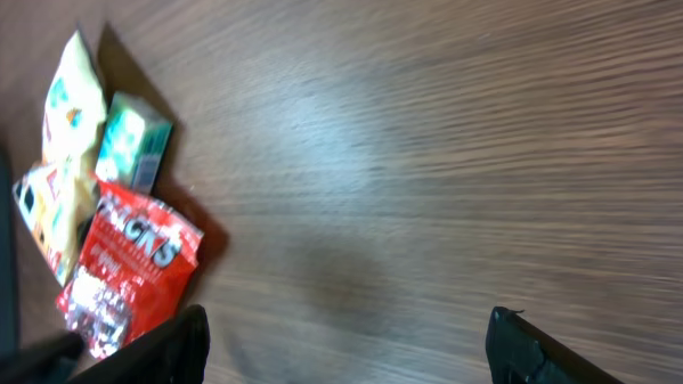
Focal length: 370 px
Who's farther from the camera here, the spot at pixel <91, 329> or the spot at pixel <567, 225>?
Answer: The spot at pixel <91, 329>.
Which would the camera see as farther away: the spot at pixel <551, 373> or the spot at pixel <363, 317>?
Answer: The spot at pixel <363, 317>.
Tell me the distance between the camera and the spot at pixel <330, 252>. Roughly is fine.
Answer: 209 mm.
what depth is the spot at pixel <299, 256> at
Roughly is fine.
Answer: 223 mm.
